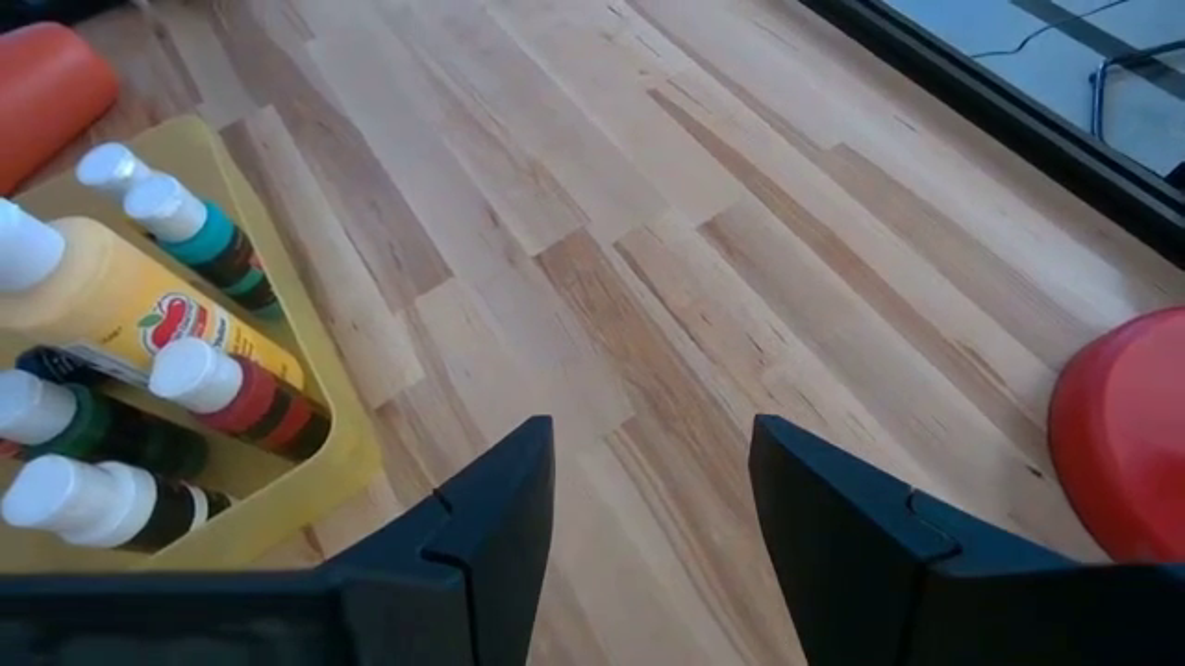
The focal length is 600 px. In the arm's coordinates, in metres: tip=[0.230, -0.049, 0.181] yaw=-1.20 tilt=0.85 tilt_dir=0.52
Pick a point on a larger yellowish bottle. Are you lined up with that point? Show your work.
Larger yellowish bottle: at (128, 304)
Going straight down, the gripper lands at: (696, 561)
Offset right in the image ≈ -0.210 m
Offset up in the image ≈ 0.083 m
Image right, in the arm's axes = (cos(yaw), sin(yaw)) = (cos(-1.20), sin(-1.20)) = (0.362, -0.932)
Image up, in the arm's axes = (-sin(yaw), cos(yaw)) = (0.932, 0.362)
Move = offset right × image right + offset up × image up = -0.210 × (0.362, -0.932) + 0.083 × (0.932, 0.362) = (0.001, 0.226) m
Target = tip + move = (0.230, -0.049) + (0.001, 0.226) = (0.231, 0.177) m
Length of the move = √(0.001² + 0.226²) = 0.226 m
Lined up (within 0.02 m)? 0.226 ≥ 0.02, so no
